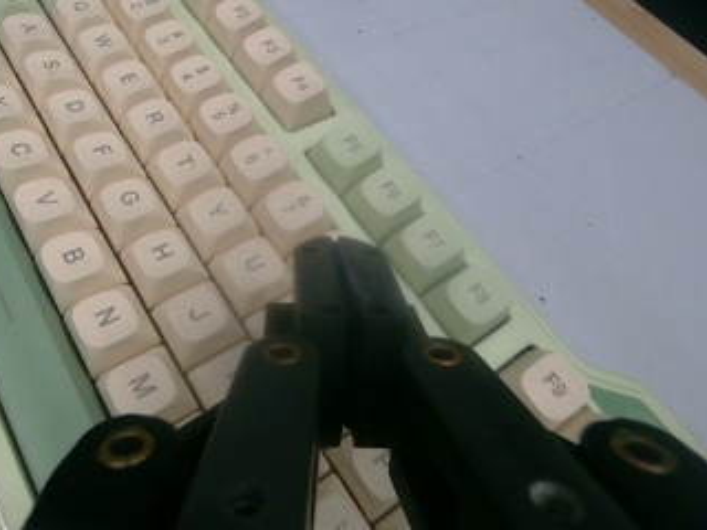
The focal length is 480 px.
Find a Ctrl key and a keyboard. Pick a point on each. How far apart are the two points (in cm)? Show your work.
Ctrl key: pixel (467, 303), depth ~ 12.5 cm
Keyboard: pixel (109, 149), depth ~ 13.6 cm
Offset across the image ~ 10.7 cm
Depth offset = 13.6 - 12.5 = 1.1 cm
Distance = sqrt(offset across the image**2 + depth offset**2) = sqrt(10.7**2 + 1.1**2) = 10.8 cm
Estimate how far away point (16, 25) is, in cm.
15.3
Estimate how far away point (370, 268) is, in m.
0.09
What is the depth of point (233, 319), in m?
0.12
